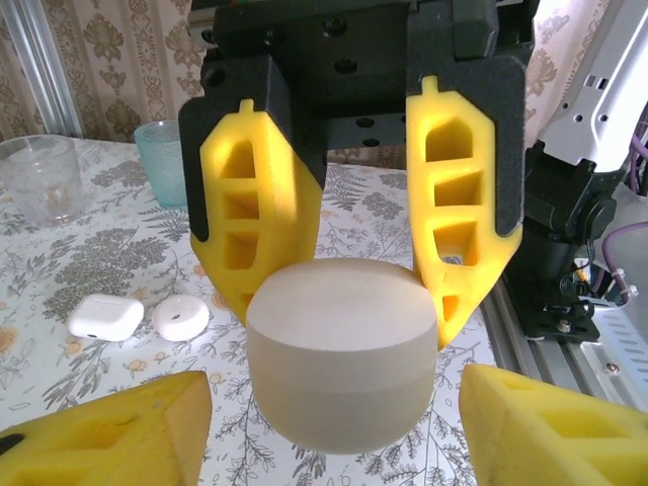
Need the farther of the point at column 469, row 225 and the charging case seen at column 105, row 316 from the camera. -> The charging case seen at column 105, row 316 is more distant.
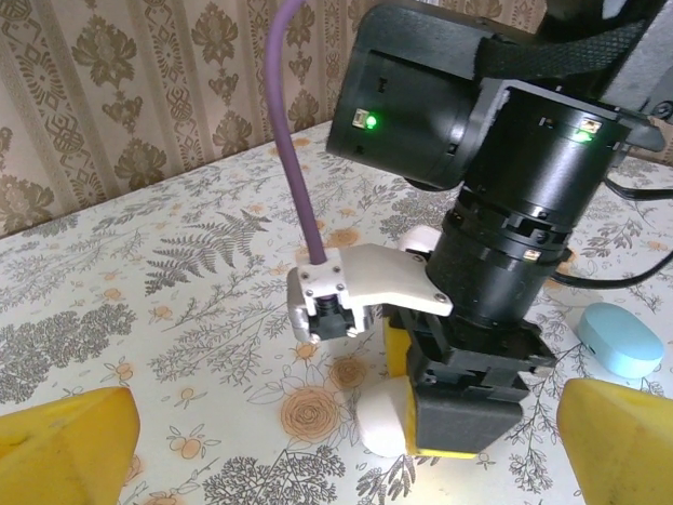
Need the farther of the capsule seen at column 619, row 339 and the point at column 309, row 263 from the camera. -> The capsule seen at column 619, row 339 is more distant.
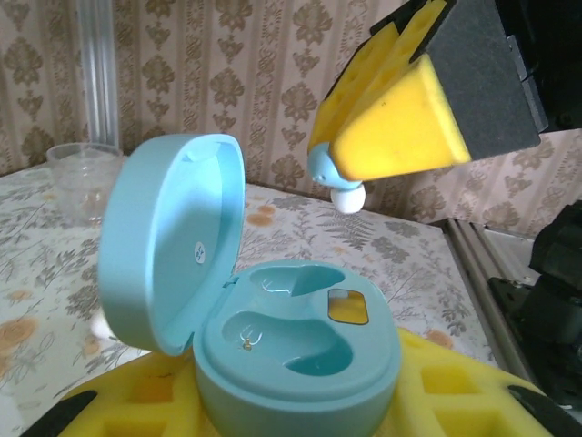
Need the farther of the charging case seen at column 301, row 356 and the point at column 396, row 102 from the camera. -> The point at column 396, row 102 is more distant.
